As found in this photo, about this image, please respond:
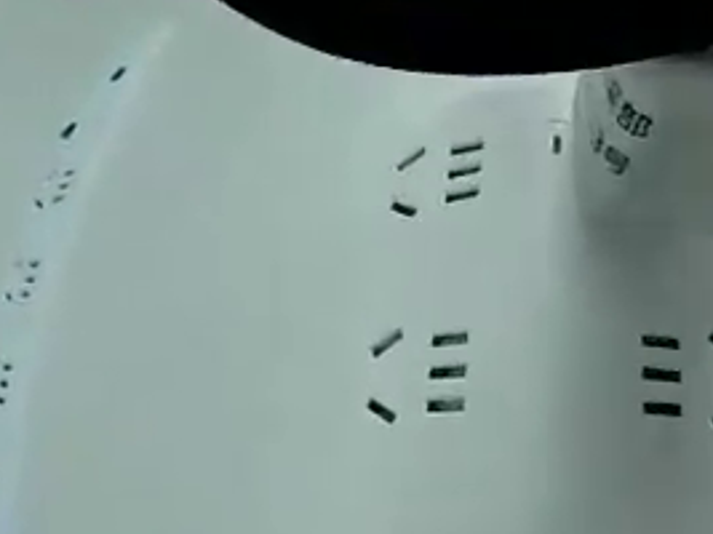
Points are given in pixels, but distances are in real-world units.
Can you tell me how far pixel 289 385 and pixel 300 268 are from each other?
0.035 m

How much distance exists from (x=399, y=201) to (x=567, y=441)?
0.229ft

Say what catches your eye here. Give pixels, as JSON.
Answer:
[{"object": "charger", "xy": [711, 140]}]

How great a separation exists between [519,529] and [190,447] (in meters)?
0.106

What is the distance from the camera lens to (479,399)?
3.85 inches

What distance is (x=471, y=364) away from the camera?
102mm

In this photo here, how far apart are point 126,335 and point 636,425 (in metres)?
0.161

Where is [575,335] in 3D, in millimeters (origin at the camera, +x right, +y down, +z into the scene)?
(39, 12, 96)

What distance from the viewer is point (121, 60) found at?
27.2 centimetres

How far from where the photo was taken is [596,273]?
0.100 m

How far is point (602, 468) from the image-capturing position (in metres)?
0.083

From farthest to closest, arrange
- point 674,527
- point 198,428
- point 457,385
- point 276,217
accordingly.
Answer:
point 276,217 > point 198,428 > point 457,385 > point 674,527

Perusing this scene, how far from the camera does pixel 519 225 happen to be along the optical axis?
0.112 m

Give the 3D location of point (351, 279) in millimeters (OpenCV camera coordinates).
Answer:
(-1, 3, 159)

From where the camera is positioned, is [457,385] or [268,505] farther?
[268,505]

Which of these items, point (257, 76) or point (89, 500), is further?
point (257, 76)

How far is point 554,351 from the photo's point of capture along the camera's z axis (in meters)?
0.096

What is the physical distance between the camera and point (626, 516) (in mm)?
78
